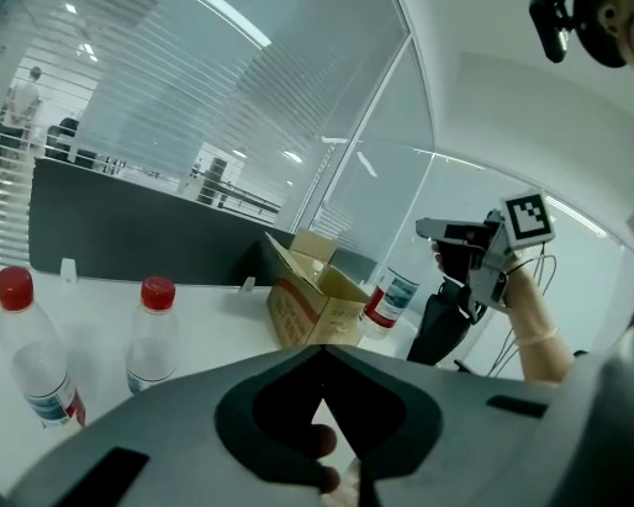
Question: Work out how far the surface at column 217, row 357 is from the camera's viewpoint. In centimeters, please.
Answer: 34.6 cm.

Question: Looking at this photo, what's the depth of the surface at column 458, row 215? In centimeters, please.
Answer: 150.3 cm.

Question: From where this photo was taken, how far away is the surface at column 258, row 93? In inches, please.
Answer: 17.3 in.

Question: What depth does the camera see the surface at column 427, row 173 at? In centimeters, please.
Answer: 167.3 cm.

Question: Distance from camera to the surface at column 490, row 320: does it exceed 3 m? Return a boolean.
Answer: False

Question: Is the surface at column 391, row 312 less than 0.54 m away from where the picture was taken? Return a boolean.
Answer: True

